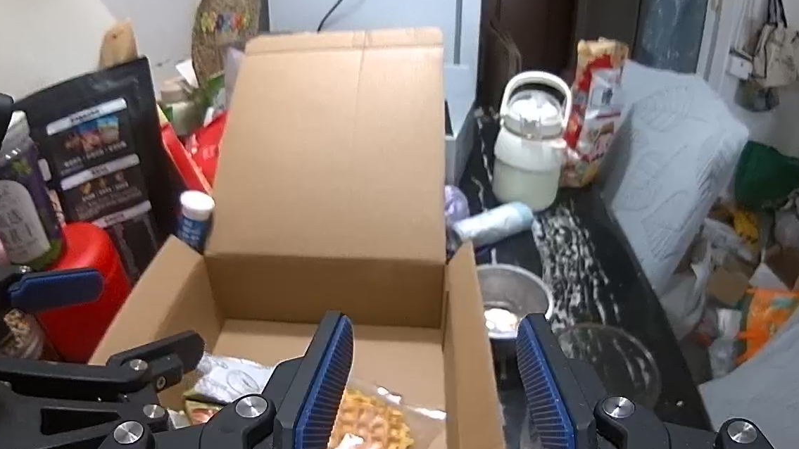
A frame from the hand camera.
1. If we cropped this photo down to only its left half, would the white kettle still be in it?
no
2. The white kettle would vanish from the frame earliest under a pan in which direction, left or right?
left
